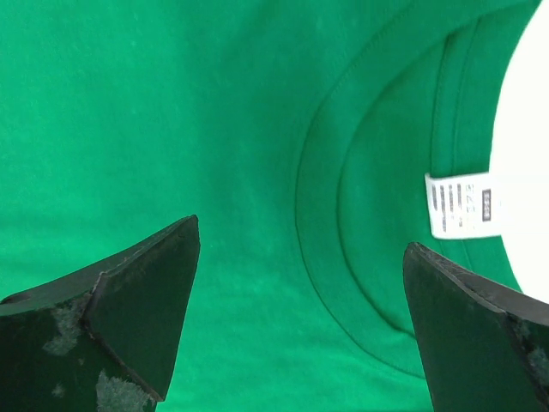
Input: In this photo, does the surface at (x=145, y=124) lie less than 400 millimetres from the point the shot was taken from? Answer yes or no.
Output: Yes
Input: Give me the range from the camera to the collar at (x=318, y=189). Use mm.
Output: About 174 millimetres
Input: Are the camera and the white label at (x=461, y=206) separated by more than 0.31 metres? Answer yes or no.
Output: No
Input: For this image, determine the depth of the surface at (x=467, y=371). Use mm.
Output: About 87 millimetres
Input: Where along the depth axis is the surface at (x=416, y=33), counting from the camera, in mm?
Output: About 146 millimetres
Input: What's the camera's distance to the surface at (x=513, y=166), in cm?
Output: About 15.1 centimetres
